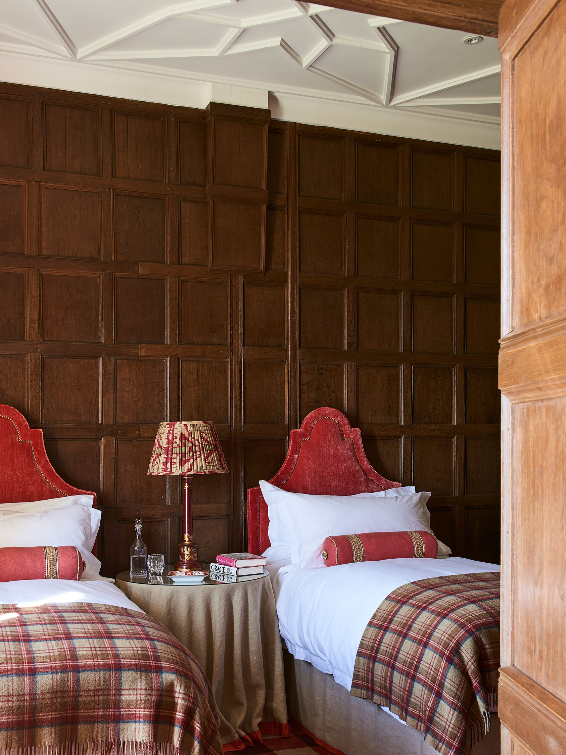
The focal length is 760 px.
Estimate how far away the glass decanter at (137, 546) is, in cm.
364.5
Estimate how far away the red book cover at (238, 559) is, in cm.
357.4
